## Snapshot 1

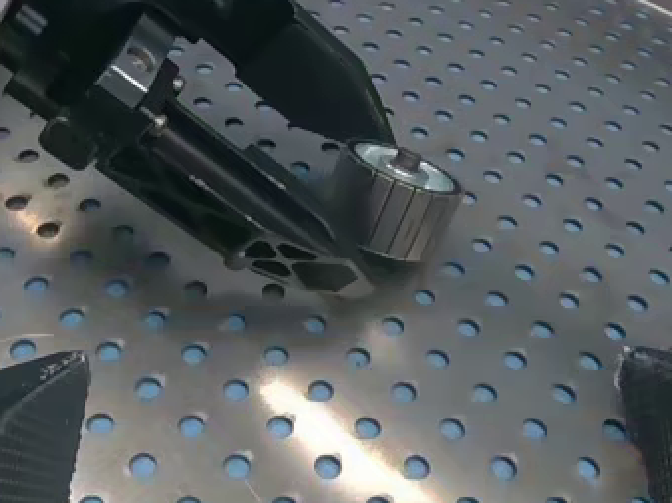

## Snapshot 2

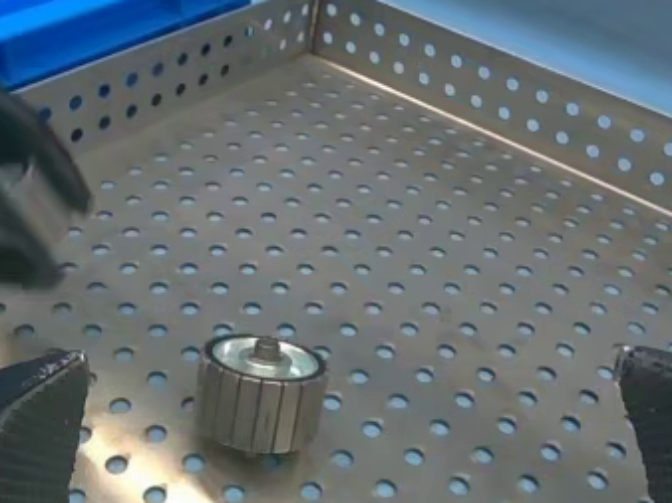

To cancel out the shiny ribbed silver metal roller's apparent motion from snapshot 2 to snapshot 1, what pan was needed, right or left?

Right.

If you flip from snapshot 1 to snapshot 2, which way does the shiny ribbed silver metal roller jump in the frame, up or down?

Down.

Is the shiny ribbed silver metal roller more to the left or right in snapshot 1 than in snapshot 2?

Right.

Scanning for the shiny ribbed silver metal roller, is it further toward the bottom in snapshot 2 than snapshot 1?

Yes.

